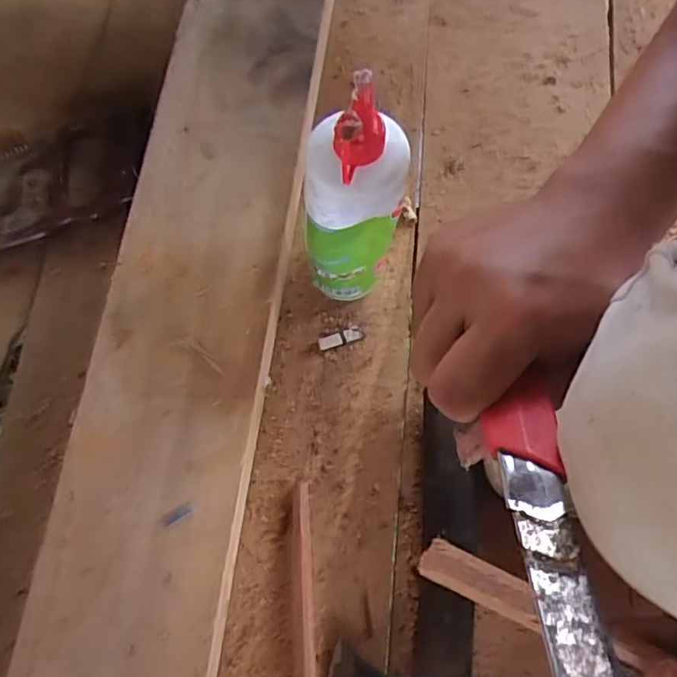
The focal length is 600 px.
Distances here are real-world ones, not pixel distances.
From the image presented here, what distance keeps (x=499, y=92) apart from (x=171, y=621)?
55.4 cm

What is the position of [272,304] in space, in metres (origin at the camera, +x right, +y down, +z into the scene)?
(-0.049, -0.026, 0.448)

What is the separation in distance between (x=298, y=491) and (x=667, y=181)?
0.343 m

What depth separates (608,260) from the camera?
24.5 cm

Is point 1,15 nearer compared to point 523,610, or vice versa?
point 523,610

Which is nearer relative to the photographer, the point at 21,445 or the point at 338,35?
the point at 21,445

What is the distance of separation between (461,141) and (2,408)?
0.487 metres

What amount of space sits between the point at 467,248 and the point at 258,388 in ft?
0.751

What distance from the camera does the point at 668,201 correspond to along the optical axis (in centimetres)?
26.5

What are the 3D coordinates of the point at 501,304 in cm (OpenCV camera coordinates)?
(6.1, -1.3, 22.3)

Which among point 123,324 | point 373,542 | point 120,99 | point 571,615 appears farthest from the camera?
point 120,99

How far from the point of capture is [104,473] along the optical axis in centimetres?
40.0

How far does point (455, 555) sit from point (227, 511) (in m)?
0.251

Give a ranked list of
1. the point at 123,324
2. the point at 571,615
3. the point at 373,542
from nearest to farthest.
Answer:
the point at 571,615 < the point at 123,324 < the point at 373,542

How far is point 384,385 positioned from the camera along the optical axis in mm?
513

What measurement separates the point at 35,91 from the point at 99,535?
45.1 cm

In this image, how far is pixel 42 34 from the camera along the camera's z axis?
2.017 feet

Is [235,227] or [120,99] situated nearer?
[235,227]

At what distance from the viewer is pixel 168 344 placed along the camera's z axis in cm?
43.1

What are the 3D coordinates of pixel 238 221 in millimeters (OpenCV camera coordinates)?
(-78, -91, 464)

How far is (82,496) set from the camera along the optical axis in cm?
39.4

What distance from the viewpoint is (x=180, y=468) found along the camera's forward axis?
15.96 inches

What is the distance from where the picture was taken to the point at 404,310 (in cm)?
52.6
